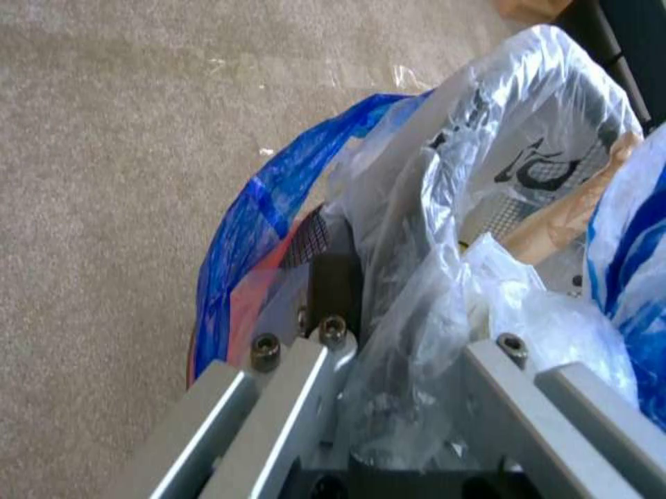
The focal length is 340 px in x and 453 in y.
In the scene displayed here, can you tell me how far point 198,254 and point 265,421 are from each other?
1.207 ft

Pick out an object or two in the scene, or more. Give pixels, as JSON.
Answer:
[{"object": "clear liner", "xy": [444, 229]}]

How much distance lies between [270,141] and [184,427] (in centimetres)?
46.6

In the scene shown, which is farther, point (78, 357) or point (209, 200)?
point (209, 200)

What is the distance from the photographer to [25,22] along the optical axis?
14.35 inches

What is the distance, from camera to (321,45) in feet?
2.072

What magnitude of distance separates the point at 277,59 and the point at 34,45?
312 millimetres

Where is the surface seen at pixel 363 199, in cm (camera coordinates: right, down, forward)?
(1.3, -1.6, 14.6)

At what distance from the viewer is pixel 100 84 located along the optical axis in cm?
39.1

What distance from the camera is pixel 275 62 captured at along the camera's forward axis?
0.555 m

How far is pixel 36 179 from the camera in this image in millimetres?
334

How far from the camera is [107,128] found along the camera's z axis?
0.384 meters

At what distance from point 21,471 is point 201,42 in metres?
0.422

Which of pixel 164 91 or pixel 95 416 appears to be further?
pixel 164 91

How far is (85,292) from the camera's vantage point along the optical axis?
334 millimetres

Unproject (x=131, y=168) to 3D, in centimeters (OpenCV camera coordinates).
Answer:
(-23.2, -6.9, 38.8)

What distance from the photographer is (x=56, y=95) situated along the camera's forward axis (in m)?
0.363

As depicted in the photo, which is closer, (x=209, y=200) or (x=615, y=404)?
(x=615, y=404)
